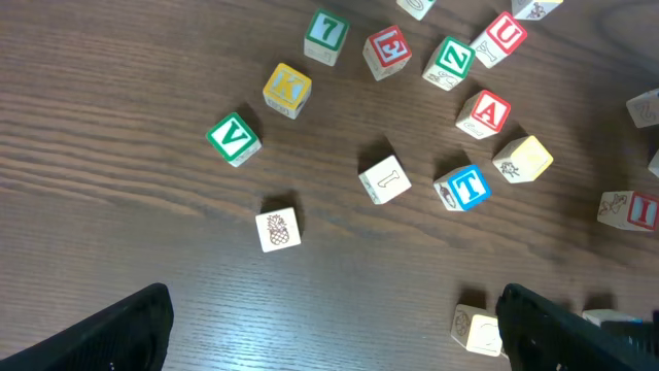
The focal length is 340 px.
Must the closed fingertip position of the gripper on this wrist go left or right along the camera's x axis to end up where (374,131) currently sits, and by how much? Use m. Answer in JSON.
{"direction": "right", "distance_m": 0.040}

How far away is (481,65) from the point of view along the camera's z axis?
0.323 m

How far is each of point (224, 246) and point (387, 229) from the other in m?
0.144

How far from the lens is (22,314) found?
0.267 metres

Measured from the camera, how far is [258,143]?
0.910 feet

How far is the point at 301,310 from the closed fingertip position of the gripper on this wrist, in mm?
211

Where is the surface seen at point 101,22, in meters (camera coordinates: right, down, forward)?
(-0.202, -0.143, 0.290)

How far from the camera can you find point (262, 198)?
29.3 cm

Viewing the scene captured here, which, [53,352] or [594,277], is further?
[594,277]

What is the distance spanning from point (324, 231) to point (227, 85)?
156 mm

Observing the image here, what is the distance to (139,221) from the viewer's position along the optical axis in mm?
281

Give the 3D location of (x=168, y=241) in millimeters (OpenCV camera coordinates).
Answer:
(-139, 47, 283)

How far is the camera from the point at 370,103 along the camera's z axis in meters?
0.309

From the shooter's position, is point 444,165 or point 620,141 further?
point 620,141

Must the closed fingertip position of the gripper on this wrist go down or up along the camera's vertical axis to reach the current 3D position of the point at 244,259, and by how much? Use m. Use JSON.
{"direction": "down", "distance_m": 0.029}

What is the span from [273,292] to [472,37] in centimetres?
30.4

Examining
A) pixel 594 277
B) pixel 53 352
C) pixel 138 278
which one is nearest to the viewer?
pixel 53 352

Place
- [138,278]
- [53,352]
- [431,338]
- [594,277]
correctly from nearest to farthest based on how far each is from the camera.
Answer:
[53,352] < [138,278] < [431,338] < [594,277]

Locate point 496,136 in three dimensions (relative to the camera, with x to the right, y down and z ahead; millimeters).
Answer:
(158, -48, 320)

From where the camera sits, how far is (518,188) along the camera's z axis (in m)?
0.319

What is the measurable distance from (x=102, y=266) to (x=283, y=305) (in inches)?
6.07

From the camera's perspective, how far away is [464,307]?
29.5 cm

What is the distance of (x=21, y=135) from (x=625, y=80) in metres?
0.568

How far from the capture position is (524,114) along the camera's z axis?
0.325 metres

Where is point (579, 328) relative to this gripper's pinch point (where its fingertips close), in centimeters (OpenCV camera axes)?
(5.1, -0.5, -2.8)

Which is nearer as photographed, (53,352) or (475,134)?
(53,352)

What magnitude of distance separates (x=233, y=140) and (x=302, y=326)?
16.8cm
